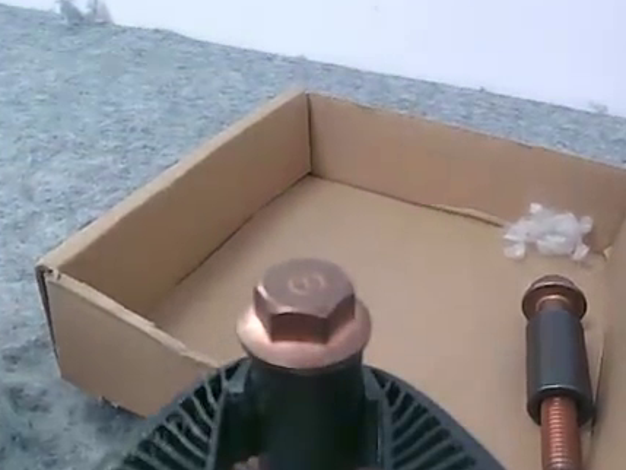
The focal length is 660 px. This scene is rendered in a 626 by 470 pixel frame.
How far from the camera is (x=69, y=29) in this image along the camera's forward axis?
48.9cm

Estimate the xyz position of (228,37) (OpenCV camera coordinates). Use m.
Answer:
(-0.060, -0.141, 0.475)

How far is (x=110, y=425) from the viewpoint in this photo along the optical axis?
18.8 cm

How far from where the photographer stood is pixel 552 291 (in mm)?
214

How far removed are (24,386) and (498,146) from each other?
0.622 ft

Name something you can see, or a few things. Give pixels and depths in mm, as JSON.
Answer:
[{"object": "cardboard box", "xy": [158, 218], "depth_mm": 213}, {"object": "sleeved bolt", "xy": [302, 313], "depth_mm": 89}]

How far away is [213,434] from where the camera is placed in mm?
96

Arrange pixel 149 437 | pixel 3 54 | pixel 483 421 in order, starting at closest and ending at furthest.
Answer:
pixel 149 437 < pixel 483 421 < pixel 3 54

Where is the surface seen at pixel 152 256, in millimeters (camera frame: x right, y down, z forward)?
(-51, 7, 214)

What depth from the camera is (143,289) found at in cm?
21.4

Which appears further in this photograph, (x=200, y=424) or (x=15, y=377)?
(x=15, y=377)

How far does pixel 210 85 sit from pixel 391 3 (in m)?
0.12

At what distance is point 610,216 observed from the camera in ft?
0.82

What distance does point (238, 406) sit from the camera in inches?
4.16

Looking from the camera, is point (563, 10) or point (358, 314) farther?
point (563, 10)

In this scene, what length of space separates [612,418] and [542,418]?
21 millimetres

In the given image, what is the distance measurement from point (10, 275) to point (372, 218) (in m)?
0.14

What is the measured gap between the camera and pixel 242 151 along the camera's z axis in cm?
25.2
